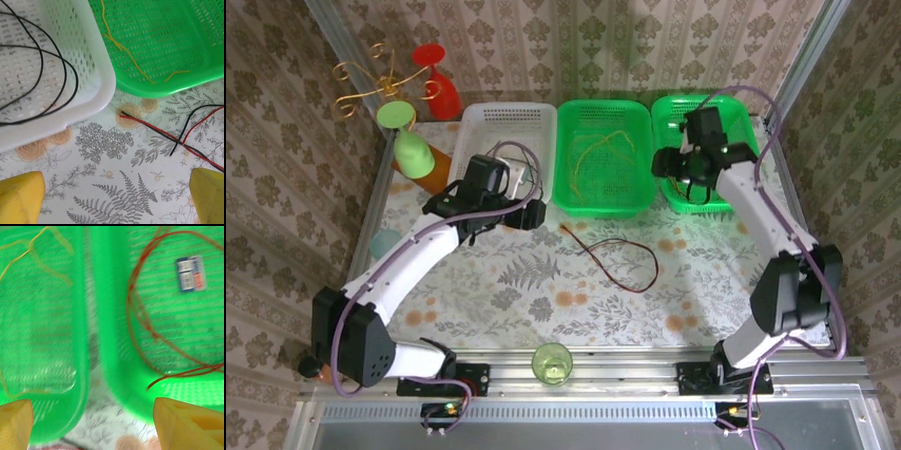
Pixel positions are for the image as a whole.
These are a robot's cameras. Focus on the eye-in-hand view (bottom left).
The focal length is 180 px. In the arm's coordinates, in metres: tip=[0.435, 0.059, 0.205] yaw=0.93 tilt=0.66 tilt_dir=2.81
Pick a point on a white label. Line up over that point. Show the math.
White label: at (189, 274)
Spot straight below the gripper: (114, 390)
Error right in the image ≈ 0.108 m
Error up in the image ≈ 0.156 m
Image right, in the arm's axes = (cos(yaw), sin(yaw)) = (cos(0.93), sin(0.93)) = (0.598, 0.802)
Image up, in the arm's axes = (-sin(yaw), cos(yaw)) = (-0.802, 0.598)
Move = error right × image right + error up × image up = 0.108 × (0.598, 0.802) + 0.156 × (-0.802, 0.598) = (-0.061, 0.180) m
Target = tip + move = (0.435, 0.059) + (-0.061, 0.180) = (0.374, 0.239) m
Length of the move = √((-0.061)² + 0.180²) = 0.190 m
Lined up before the move (within 0.02 m)? 0.190 ≥ 0.02, so no
